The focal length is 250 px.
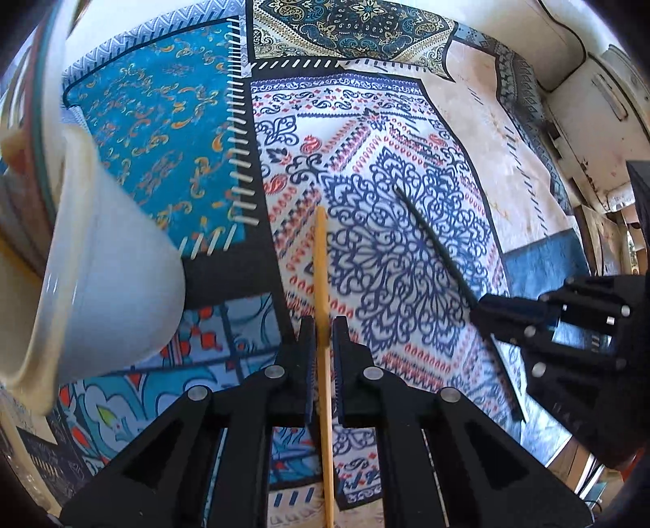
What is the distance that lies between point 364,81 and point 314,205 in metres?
0.142

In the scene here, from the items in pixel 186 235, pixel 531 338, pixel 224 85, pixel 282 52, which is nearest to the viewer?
pixel 531 338

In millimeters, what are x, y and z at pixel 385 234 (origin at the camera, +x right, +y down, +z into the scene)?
(37, -16, 149)

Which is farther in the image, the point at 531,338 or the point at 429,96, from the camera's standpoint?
the point at 429,96

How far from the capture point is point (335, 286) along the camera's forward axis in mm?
135

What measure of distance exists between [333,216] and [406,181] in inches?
2.40

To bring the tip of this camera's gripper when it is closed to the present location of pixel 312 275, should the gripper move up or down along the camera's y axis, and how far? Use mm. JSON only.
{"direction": "up", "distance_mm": 27}

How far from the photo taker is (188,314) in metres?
0.117

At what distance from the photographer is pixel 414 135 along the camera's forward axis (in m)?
0.175

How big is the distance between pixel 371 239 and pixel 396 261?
0.020 metres

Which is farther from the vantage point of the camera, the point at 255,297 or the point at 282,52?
the point at 282,52

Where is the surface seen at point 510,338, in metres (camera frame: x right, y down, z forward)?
(0.106, 0.044, 0.109)

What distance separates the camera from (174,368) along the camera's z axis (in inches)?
4.24

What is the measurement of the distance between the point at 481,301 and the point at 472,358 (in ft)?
0.132

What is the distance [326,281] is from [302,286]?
13mm

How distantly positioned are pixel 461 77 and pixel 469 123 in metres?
0.116

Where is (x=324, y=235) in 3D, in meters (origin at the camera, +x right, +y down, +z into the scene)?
(0.000, -0.014, 0.136)

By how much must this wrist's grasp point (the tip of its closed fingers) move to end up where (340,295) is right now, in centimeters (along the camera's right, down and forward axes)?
(0.8, -1.6, 0.4)

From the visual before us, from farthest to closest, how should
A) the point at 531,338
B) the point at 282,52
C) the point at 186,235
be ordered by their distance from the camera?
1. the point at 282,52
2. the point at 186,235
3. the point at 531,338

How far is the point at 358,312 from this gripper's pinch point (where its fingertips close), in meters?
0.020

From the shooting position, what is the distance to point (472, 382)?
0.450 feet

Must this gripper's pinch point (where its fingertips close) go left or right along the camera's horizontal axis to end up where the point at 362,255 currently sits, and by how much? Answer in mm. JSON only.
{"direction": "right", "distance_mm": 21}

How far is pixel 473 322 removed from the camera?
0.145 meters

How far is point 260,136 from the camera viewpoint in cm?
14.9

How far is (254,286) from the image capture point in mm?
127

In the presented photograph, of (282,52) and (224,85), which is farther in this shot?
(282,52)

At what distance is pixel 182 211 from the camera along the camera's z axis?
0.128 metres
